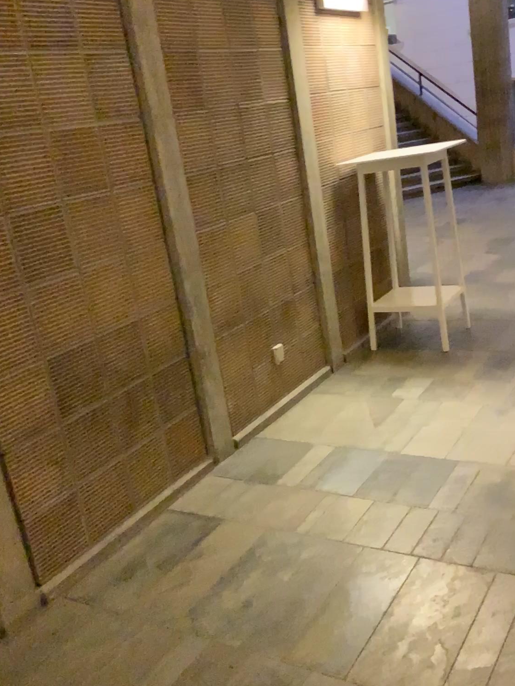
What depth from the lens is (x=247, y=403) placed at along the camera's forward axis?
146 inches

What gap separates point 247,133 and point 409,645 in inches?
98.5

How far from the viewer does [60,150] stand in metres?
2.62

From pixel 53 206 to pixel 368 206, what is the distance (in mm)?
2736

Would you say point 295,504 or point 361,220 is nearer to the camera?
point 295,504

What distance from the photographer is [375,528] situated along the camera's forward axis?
8.83 ft

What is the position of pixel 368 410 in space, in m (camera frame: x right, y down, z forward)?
(0.56, 0.34, 3.74)

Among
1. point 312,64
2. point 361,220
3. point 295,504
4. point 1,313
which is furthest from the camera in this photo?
point 361,220

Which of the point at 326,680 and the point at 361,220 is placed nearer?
the point at 326,680

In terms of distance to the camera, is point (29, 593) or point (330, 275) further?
point (330, 275)

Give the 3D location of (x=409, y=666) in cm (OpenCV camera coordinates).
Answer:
(42, 88, 201)

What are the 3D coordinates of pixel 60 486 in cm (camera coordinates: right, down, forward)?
(-71, 52, 267)

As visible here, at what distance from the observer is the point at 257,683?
2.04m

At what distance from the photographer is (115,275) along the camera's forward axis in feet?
9.47

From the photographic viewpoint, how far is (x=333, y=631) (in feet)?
7.19

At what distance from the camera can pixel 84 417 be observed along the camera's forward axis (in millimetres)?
2765

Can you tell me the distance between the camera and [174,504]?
3.12m

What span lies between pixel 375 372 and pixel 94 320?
197 centimetres

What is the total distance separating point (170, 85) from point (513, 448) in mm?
2115

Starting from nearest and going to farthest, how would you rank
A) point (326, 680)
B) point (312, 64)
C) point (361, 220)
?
point (326, 680) → point (312, 64) → point (361, 220)

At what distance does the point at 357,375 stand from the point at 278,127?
4.78 ft

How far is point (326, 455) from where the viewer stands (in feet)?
11.0

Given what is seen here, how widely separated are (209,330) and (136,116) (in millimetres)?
994
